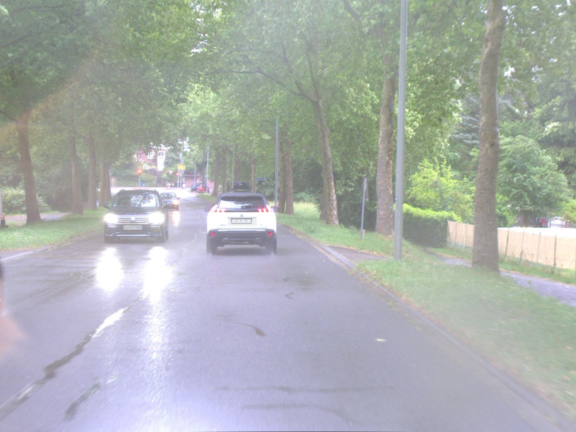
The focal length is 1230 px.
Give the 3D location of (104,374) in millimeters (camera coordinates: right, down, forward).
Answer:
(-1527, 1315, 10281)

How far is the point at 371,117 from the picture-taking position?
57.2 m

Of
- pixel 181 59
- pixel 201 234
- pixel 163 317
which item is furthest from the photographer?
pixel 181 59

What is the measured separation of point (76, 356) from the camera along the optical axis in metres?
11.3

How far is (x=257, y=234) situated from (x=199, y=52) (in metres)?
28.1

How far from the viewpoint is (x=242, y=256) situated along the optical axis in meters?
29.5

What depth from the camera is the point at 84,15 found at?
42463 millimetres

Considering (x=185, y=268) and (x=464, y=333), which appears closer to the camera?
(x=464, y=333)

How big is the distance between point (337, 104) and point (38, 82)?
13229mm

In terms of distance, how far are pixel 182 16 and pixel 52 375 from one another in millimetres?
34586

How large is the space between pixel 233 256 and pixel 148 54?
21.1m

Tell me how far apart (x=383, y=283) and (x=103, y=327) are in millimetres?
7723

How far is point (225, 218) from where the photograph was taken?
98.1 feet

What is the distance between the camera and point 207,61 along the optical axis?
50290 millimetres

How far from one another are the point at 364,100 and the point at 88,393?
4022cm

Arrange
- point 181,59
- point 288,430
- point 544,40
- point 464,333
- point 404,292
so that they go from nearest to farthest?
1. point 288,430
2. point 464,333
3. point 404,292
4. point 544,40
5. point 181,59

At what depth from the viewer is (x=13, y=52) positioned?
133 feet

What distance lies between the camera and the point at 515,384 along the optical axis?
32.2ft

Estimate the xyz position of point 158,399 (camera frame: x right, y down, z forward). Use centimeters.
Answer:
(-96, 134, 912)

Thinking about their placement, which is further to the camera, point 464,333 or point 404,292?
point 404,292

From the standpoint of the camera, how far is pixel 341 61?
48649 millimetres

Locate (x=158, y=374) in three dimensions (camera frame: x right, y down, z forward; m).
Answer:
(-1.08, 1.32, 10.30)
